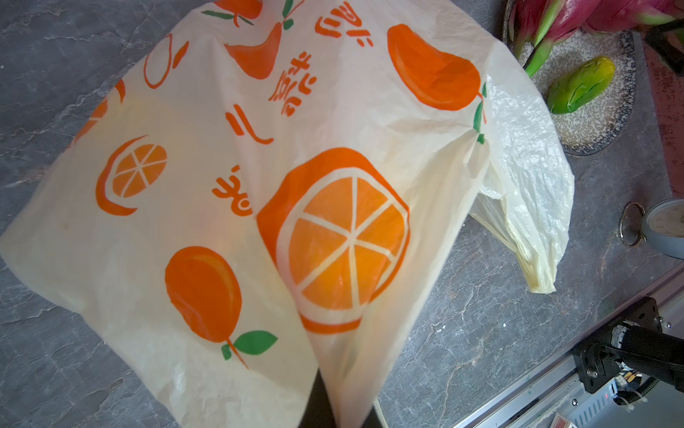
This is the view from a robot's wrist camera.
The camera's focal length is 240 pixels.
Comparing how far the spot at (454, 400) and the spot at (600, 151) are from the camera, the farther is the spot at (600, 151).
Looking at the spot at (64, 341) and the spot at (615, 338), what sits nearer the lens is the spot at (64, 341).
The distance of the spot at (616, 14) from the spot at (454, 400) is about 503mm.
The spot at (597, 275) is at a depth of 391mm.
